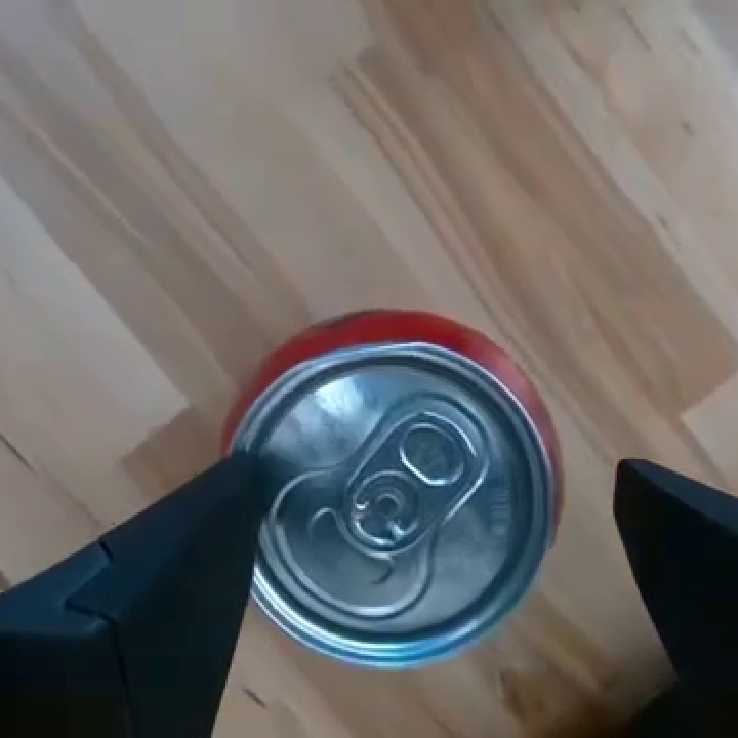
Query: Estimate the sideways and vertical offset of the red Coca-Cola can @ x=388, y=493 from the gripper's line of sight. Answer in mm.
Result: left by 11 / down by 2
